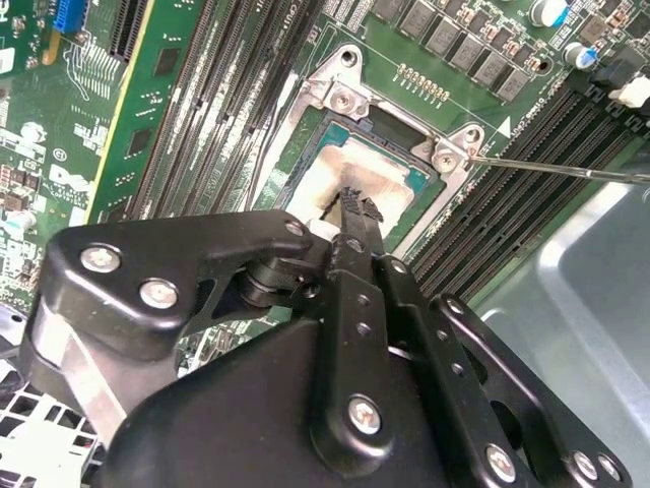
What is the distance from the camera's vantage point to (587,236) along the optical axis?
0.171m

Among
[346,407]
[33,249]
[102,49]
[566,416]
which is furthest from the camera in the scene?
[33,249]

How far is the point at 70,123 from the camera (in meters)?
0.154

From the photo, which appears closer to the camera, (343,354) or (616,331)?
(343,354)

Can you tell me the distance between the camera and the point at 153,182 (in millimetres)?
164

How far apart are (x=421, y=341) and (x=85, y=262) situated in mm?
69

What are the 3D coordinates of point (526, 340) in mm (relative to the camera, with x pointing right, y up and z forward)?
(88, -42, 174)

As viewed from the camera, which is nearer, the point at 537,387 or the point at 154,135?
the point at 537,387

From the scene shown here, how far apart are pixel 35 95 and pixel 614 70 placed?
20.2 centimetres

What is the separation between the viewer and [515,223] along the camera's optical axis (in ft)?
0.580

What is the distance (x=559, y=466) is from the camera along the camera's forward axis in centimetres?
8.0

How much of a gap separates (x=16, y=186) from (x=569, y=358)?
23.5 cm

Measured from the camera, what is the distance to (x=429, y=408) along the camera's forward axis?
7.9cm

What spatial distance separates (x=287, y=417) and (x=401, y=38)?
126 millimetres

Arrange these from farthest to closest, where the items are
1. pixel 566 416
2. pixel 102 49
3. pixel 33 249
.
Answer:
pixel 33 249 → pixel 102 49 → pixel 566 416

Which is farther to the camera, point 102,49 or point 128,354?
point 102,49

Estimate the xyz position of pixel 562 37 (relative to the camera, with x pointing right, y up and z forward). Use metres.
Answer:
(0.082, 0.070, 0.136)

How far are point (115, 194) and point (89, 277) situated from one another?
93mm

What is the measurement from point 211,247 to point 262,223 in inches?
0.92

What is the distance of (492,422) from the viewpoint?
2.93 inches

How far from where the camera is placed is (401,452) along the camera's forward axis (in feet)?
0.219

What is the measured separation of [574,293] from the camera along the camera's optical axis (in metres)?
0.164

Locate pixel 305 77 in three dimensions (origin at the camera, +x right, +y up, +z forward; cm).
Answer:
(-0.6, 5.9, 14.3)
